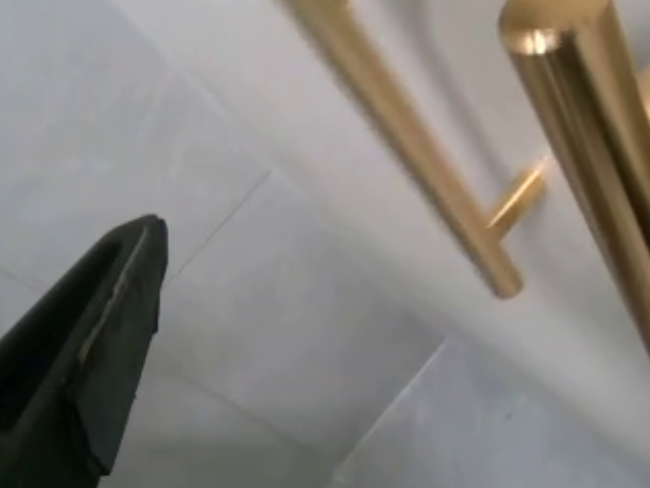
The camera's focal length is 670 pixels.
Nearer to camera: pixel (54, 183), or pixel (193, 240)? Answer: pixel (54, 183)
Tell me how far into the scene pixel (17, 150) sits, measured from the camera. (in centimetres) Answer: 47
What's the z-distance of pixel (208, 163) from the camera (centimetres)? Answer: 55
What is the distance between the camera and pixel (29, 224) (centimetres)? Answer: 50
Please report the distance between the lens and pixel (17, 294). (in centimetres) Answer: 52
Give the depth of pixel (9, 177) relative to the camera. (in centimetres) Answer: 48
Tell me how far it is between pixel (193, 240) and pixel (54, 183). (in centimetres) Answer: 12
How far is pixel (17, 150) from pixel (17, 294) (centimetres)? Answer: 12
